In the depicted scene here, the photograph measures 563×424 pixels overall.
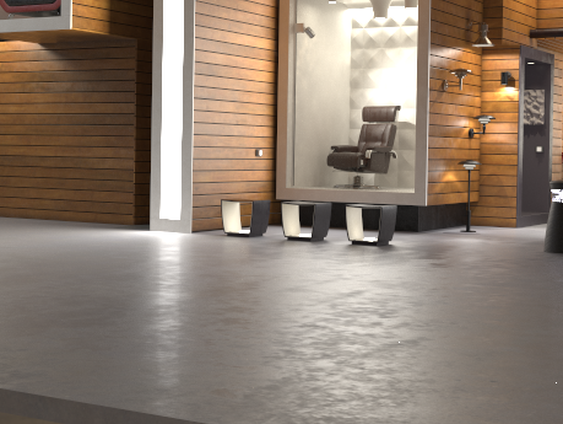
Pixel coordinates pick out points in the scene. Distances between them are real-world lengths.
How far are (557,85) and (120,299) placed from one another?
1156 centimetres

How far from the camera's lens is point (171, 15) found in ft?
39.6

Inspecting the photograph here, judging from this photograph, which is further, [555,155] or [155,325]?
[555,155]

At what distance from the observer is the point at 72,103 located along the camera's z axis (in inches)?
531

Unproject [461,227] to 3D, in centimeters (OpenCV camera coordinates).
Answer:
(226, 20, 1359)

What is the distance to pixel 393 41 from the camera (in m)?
14.4

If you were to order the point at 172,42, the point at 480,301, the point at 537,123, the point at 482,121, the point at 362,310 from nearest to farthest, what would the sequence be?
the point at 362,310 < the point at 480,301 < the point at 172,42 < the point at 482,121 < the point at 537,123

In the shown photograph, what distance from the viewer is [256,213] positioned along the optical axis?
11575 mm

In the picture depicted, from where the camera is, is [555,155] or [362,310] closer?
[362,310]

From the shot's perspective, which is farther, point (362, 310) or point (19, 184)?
point (19, 184)

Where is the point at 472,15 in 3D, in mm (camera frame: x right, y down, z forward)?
(2404, -2464, 13514)

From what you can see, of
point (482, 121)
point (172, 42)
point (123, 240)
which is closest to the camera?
point (123, 240)

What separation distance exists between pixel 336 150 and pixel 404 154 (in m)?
1.01

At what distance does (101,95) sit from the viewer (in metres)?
13.2

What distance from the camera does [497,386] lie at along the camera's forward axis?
438 centimetres

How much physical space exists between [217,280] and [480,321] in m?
2.29

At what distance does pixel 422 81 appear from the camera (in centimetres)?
1242

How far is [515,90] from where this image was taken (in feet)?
44.7

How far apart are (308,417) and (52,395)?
100 centimetres

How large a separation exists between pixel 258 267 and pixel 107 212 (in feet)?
16.4

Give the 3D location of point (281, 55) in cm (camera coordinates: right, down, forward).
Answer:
(0, -193, 1337)

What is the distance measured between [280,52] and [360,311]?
7480 mm

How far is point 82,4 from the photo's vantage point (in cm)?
1208
